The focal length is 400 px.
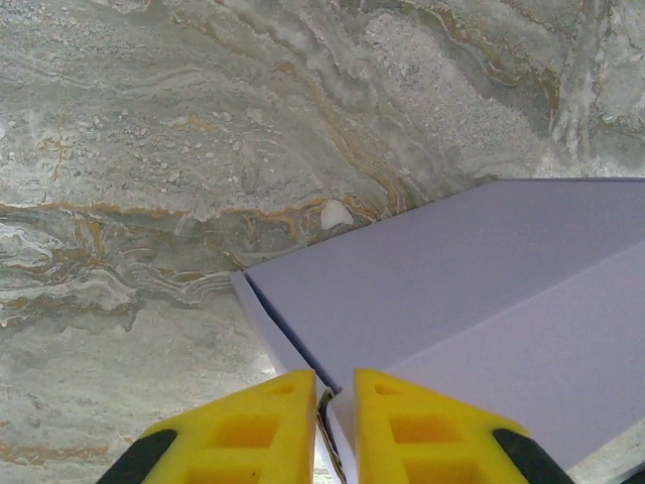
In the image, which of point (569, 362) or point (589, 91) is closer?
point (569, 362)

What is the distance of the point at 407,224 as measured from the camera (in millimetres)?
233

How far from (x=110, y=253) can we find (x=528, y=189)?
23.7cm

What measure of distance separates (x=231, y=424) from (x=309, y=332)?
0.06m

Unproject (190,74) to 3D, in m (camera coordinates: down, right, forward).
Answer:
(-0.091, -0.074, 0.213)

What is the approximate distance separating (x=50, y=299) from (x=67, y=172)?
65 millimetres

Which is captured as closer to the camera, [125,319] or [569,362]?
[569,362]

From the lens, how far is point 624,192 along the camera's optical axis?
0.18 m

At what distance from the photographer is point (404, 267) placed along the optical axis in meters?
0.16

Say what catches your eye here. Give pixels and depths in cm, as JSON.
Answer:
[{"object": "box", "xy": [474, 292], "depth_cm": 13.1}]

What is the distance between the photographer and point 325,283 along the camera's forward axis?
0.564 feet

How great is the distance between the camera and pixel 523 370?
0.339ft

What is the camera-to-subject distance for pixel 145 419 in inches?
8.67

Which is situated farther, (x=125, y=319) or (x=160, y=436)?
(x=125, y=319)

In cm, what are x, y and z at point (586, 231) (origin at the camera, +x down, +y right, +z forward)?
(-0.4, 10.2, 15.4)

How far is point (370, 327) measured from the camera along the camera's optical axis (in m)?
0.12

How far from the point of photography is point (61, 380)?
0.670 feet

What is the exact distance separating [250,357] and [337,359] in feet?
0.46
